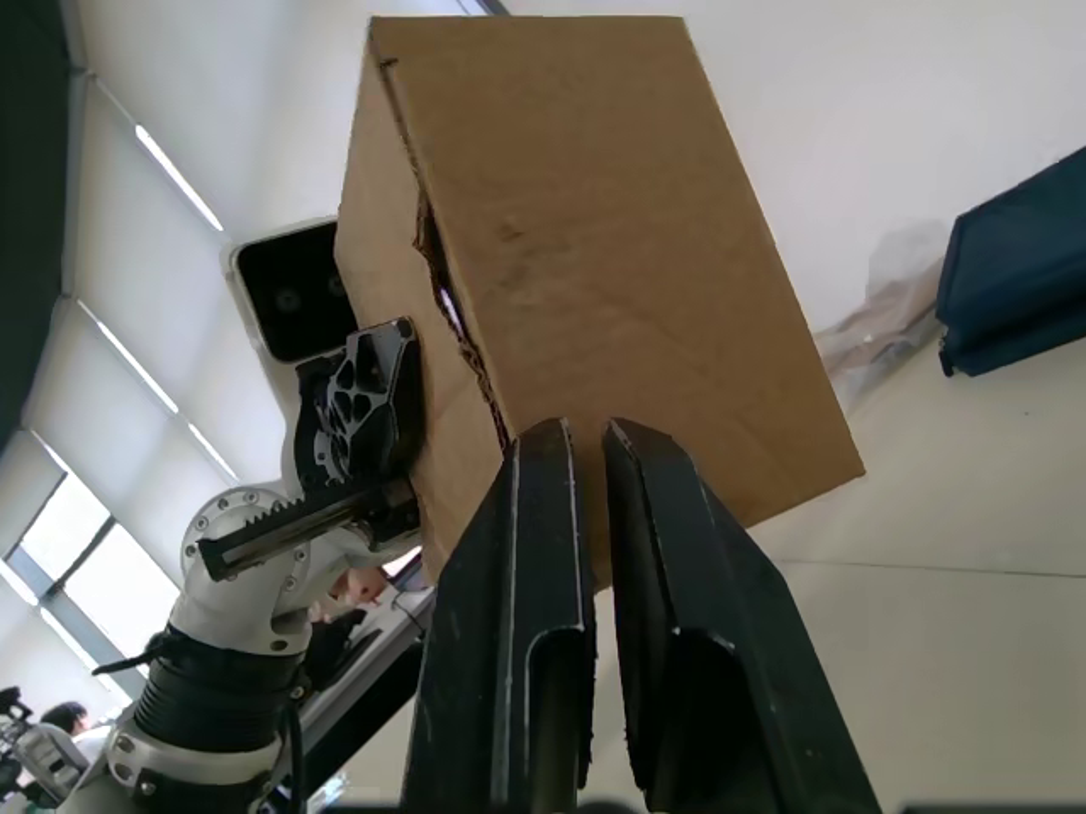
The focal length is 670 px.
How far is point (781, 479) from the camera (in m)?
0.119
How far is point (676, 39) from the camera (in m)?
0.125
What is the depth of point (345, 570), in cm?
25.6
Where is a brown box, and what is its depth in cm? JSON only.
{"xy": [545, 170], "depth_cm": 11.2}
